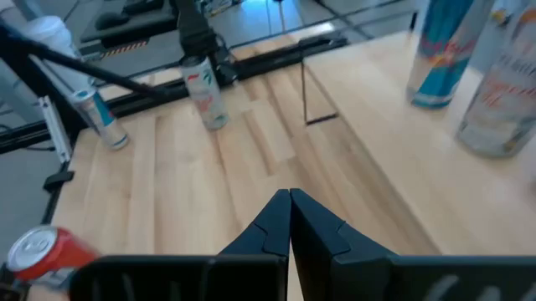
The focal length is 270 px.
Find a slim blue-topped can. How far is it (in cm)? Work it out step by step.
Pixel: (456, 17)
Edges: (420, 41), (469, 57)
Apparent size = √((469 - 420)² + (57 - 41)²) = 52 px
Actual size ≈ 5.1 cm
Distance from the camera = focal length × actual size / apparent size = 270 × 5.1 / 52 = 26.5 cm
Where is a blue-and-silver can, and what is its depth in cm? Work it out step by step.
Pixel: (90, 105)
Edges: (79, 91), (121, 147)
Apparent size = √((121 - 79)² + (147 - 91)²) = 70 px
Actual size ≈ 13.8 cm
Distance from the camera = focal length × actual size / apparent size = 270 × 13.8 / 70 = 53.2 cm
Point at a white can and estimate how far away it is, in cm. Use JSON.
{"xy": [496, 132], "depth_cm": 25.1}
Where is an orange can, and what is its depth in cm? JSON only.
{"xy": [47, 255], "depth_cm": 31.0}
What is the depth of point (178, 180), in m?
0.515
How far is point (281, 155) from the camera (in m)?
0.514
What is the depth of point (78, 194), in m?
0.532
